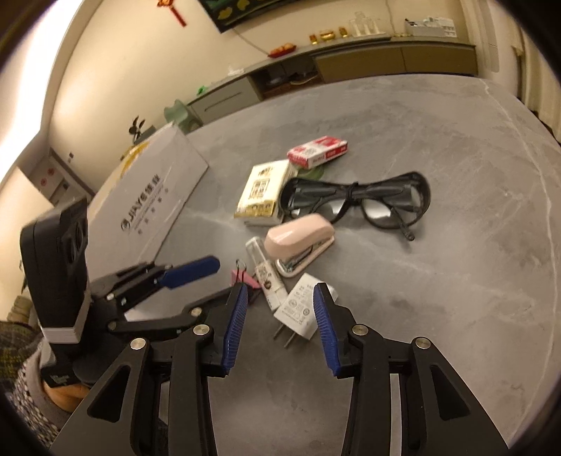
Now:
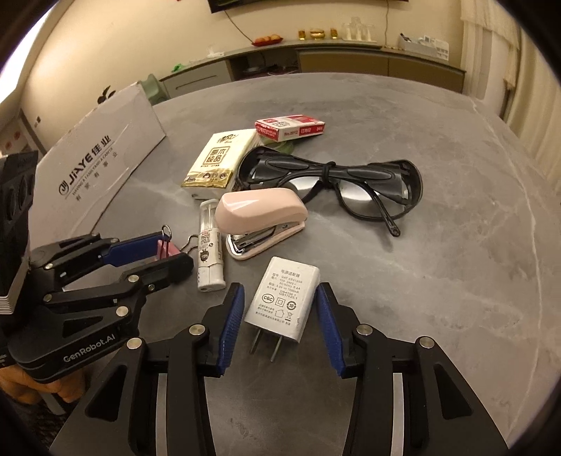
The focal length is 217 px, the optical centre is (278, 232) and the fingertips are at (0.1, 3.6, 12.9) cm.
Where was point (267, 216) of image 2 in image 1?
[305, 240]
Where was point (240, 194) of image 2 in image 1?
[282, 226]
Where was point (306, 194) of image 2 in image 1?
[337, 214]
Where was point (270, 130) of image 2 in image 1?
[301, 160]
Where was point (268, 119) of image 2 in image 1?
[297, 147]
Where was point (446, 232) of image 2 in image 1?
[457, 231]
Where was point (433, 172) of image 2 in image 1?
[447, 174]
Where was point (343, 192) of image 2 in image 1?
[366, 208]
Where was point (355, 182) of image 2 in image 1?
[373, 199]
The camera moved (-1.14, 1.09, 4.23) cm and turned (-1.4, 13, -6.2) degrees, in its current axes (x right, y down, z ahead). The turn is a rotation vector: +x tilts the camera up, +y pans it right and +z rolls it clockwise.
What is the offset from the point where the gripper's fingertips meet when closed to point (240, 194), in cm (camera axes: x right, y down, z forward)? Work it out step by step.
Match in image 1: (282, 226)
Lens distortion: too large to triangulate
Depth ≈ 13.3 cm
Right of the camera = (x - centre x) × depth / focal length = (240 - 278) × 13.3 / 217 = -2.3 cm
Down from the camera = (y - centre y) × depth / focal length = (194 - 232) × 13.3 / 217 = -2.3 cm
Offset = (right, down, depth) - fingertips = (-2.3, -2.3, 13.3) - (0.1, 3.6, 12.9) = (-2.4, -5.9, 0.4) cm
Would closing now pinch that exact spot? no
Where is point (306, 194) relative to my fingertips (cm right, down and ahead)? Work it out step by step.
Match in image 1: (337, 214)
Lens distortion: too large to triangulate
Depth ≈ 16.9 cm
Right of the camera = (x - centre x) × depth / focal length = (306 - 278) × 16.9 / 217 = 2.2 cm
Down from the camera = (y - centre y) × depth / focal length = (194 - 232) × 16.9 / 217 = -3.0 cm
Offset = (right, down, depth) - fingertips = (2.2, -3.0, 16.9) - (0.1, 3.6, 12.9) = (2.1, -6.6, 4.0) cm
Would closing now pinch that exact spot? no
